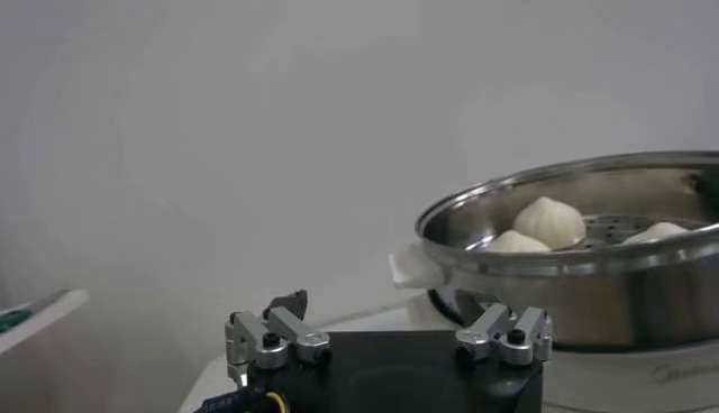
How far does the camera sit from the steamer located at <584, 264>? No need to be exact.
9 inches
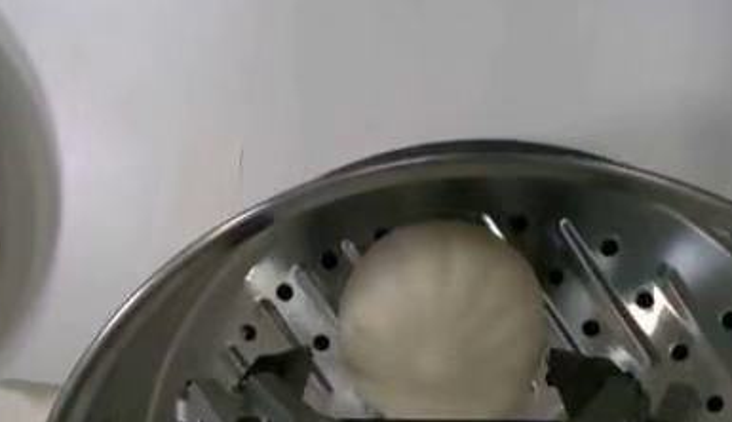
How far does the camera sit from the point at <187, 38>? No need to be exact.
15 inches
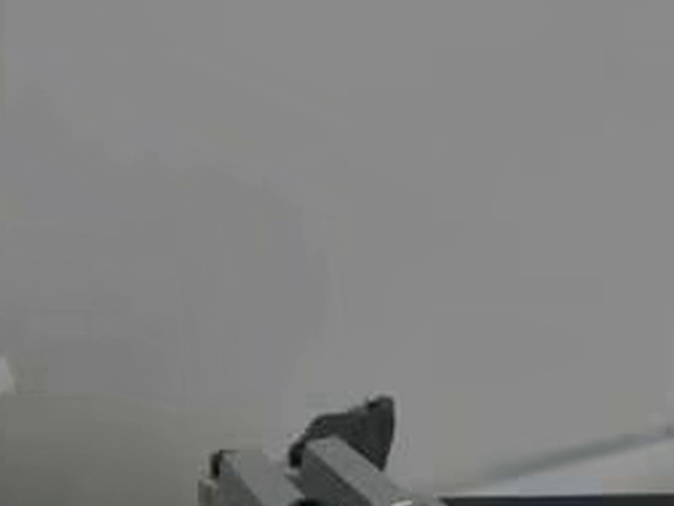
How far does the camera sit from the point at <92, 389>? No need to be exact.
31 inches
